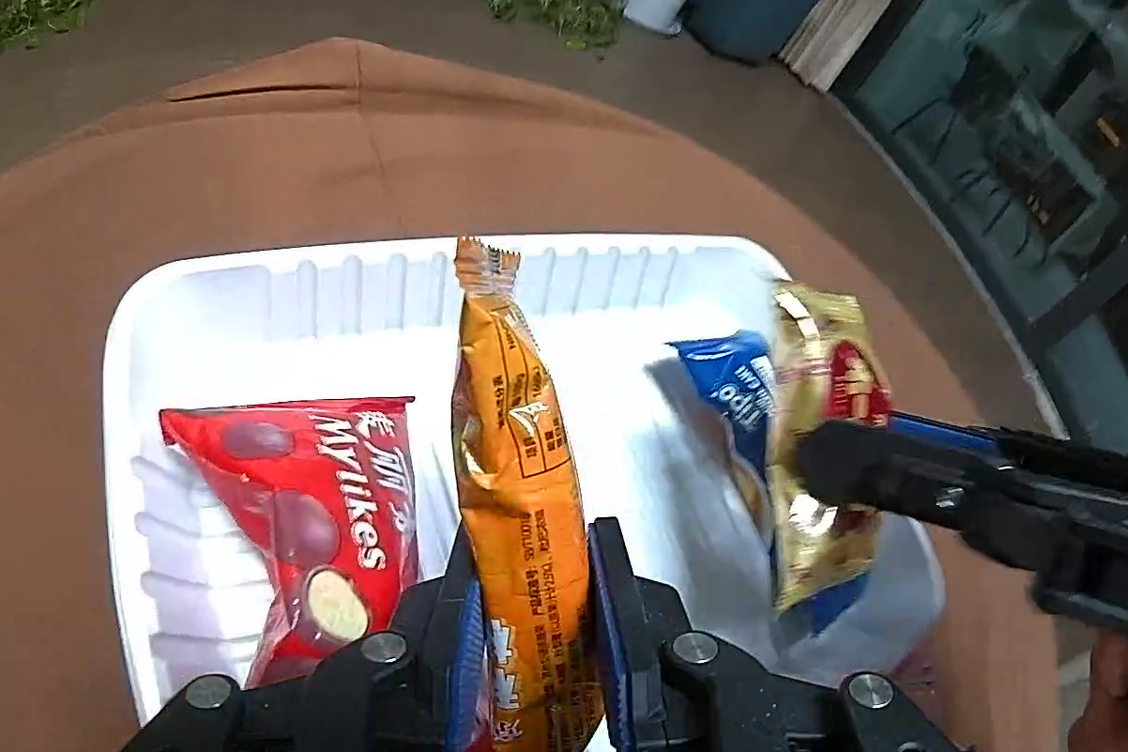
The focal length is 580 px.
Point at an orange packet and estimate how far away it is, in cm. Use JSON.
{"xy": [516, 476], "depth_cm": 9.4}
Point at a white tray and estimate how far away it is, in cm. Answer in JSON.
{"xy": [318, 319], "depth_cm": 21.0}
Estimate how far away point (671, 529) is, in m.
0.231
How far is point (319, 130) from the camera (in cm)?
28.5
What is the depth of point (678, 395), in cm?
26.6
